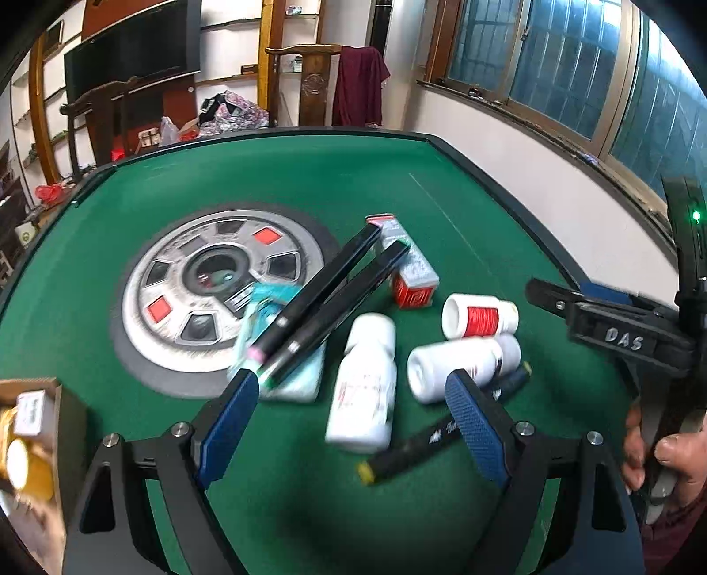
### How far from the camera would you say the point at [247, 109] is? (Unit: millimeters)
About 1318 millimeters from the camera.

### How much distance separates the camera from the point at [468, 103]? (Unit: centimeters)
About 115.5 centimeters.

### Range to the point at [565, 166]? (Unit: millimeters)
About 733 millimeters.

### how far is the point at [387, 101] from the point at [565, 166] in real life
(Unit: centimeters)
I get 130.3 centimeters.

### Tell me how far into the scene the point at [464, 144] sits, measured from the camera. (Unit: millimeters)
The point at [464, 144] sits about 1291 millimeters away.

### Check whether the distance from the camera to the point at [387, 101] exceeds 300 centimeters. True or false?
false

